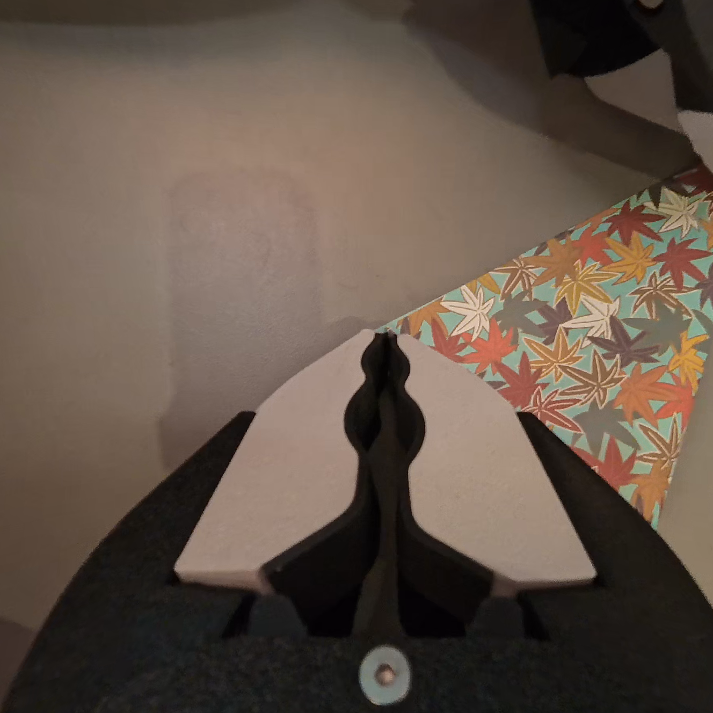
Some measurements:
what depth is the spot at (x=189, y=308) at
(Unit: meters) 0.157 m
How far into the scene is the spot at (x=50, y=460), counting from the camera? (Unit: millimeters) 158 mm
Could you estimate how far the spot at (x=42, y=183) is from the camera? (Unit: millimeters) 164 mm
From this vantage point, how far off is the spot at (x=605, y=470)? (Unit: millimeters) 138 mm
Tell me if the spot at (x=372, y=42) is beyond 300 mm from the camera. no
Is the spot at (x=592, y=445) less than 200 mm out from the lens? yes
